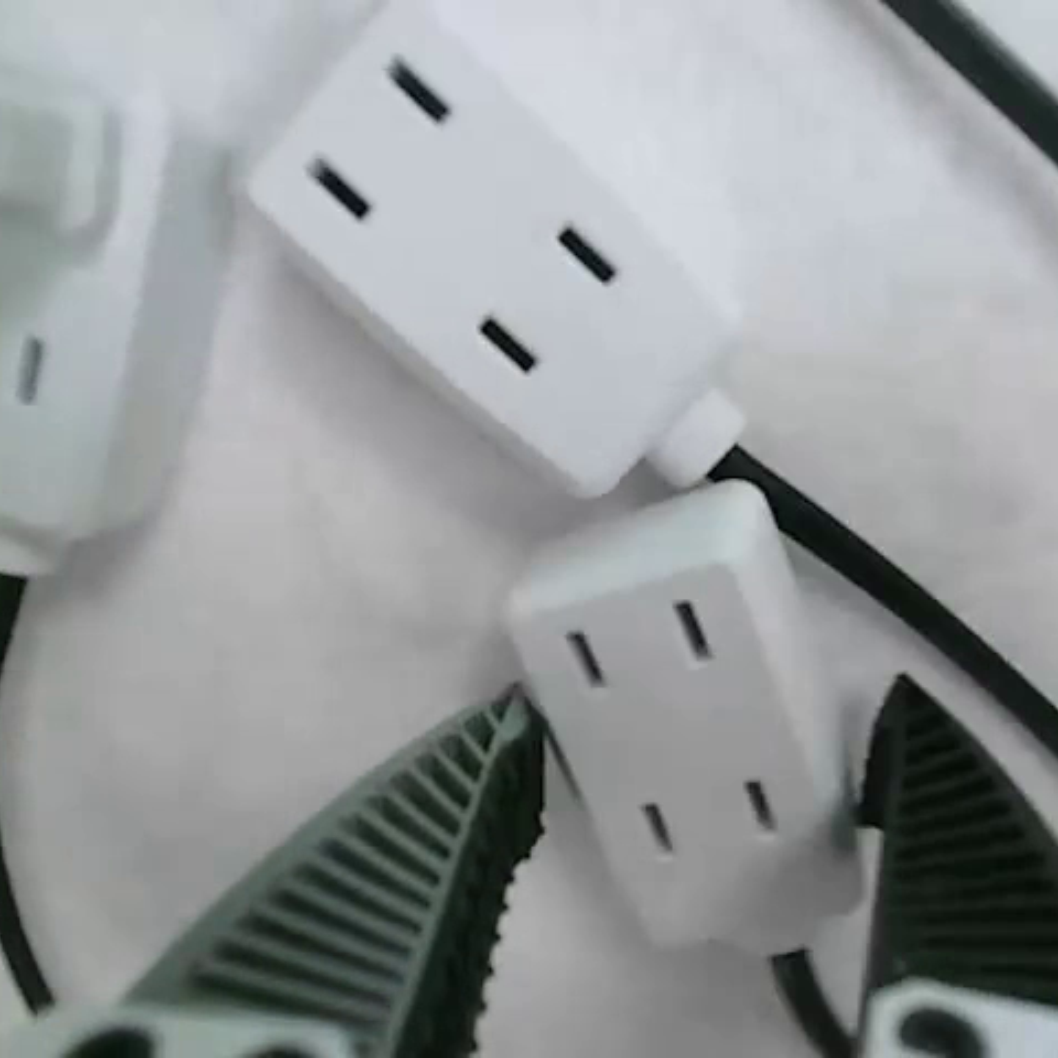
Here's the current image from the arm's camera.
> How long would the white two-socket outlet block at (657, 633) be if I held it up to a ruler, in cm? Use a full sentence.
The physical length of the white two-socket outlet block at (657, 633) comes to roughly 4.9 centimeters.
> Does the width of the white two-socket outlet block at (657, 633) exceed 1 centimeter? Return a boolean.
true
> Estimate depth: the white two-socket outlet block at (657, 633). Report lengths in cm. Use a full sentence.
In this image, the depth of the white two-socket outlet block at (657, 633) is roughly 9.9 centimeters.
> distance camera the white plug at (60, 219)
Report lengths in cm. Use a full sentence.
Looking through the camera, the white plug at (60, 219) is about 9.4 centimeters away.
